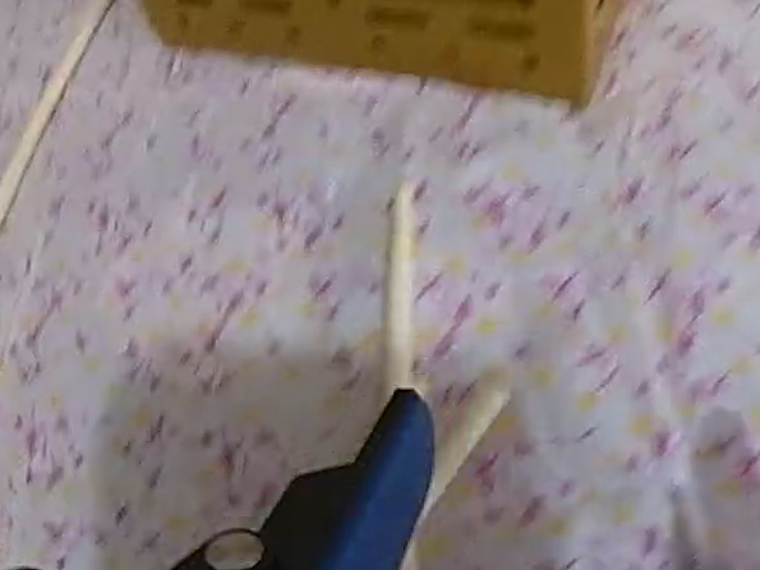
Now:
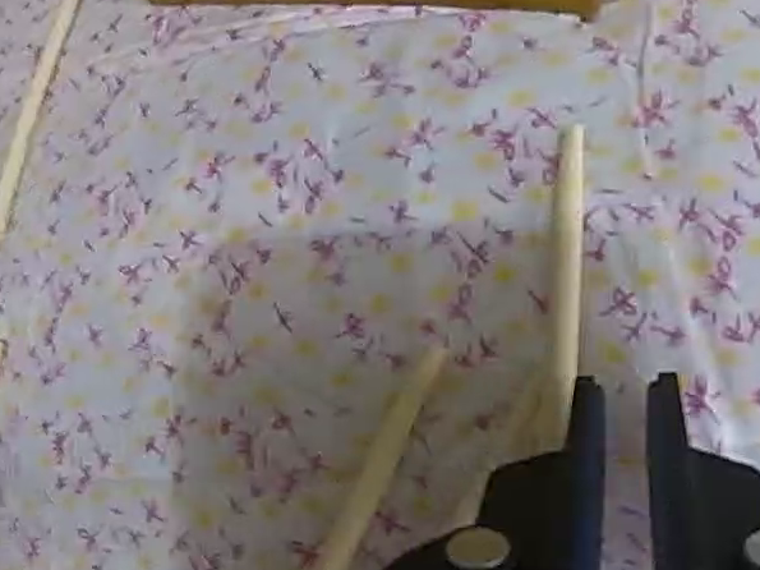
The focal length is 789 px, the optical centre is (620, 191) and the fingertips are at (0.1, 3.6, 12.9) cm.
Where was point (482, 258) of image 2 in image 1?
[467, 309]
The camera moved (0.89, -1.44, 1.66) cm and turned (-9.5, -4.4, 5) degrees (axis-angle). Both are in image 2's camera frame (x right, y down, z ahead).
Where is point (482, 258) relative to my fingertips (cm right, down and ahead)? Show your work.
In image 1: (467, 309)
Lens distortion: small
Without the rotation = (467, 309) rotated by (9.5, 4.4, -5) degrees = (535, 187)
Parallax in y = 187 - 258 = -71 px
Pixels from centre = 187 - 191 = -4 px
Depth = (focal length * move down - pixels from centre * move ahead) / parallax = (789 * (-1.44) - (-4) * 1.66) / (-71) = (-1136.16 - (-6.64)) / (-71) = -1129.52 / (-71) = 15.9 cm
Right of the camera = (x - centre x) * depth / focal length = (482 - 620) * 15.9 / 789 = -2.8 cm
Down from the camera = (y - centre y) * depth / focal length = (258 - 191) * 15.9 / 789 = 1.4 cm
From the fingertips = (right, down, depth) - fingertips = (-2.8, 1.4, 15.9) - (0.1, 3.6, 12.9) = (-2.9, -2.2, 3.0) cm
Between the fingers? no
